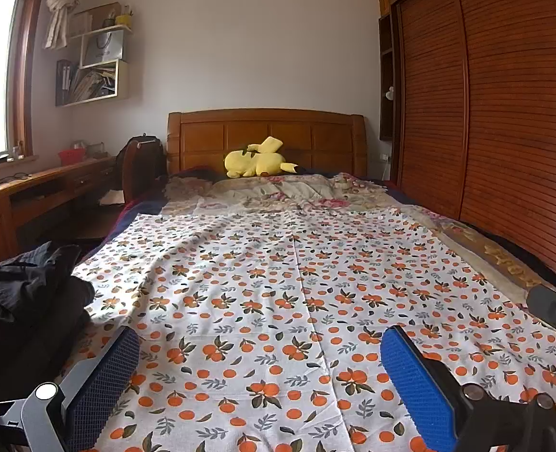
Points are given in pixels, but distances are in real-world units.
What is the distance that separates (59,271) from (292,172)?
1649 millimetres

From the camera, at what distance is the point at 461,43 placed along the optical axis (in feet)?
3.37

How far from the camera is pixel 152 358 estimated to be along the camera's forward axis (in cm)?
43.2

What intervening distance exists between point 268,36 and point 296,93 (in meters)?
0.53

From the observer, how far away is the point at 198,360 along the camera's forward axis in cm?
44.3

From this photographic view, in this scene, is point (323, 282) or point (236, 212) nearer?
point (323, 282)

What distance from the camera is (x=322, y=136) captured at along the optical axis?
212.5 centimetres

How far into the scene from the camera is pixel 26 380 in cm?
25.6

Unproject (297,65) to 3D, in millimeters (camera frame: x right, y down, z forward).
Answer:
(164, -1244, 2045)

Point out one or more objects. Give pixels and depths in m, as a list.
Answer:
- headboard (310, 134): 2.113 m

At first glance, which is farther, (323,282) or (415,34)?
(415,34)

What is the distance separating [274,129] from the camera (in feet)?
6.83

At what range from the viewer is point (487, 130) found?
0.99 metres

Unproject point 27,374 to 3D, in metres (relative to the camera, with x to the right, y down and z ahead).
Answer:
(-0.354, 0.205, 0.263)

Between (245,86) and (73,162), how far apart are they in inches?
55.10

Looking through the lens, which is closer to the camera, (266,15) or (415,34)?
(415,34)

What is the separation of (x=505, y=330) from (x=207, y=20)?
251.2 centimetres

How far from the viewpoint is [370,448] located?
26.3cm
